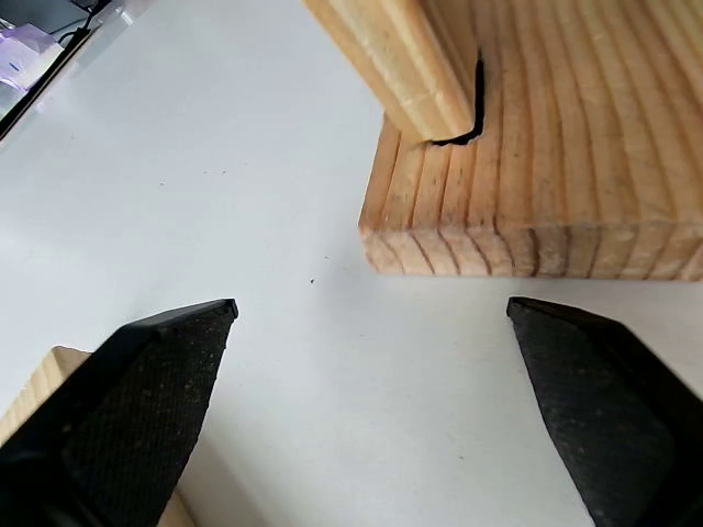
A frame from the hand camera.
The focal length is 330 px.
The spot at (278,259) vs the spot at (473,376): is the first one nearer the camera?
No.

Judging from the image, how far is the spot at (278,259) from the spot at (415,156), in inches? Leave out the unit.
3

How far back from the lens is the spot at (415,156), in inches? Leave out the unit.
4

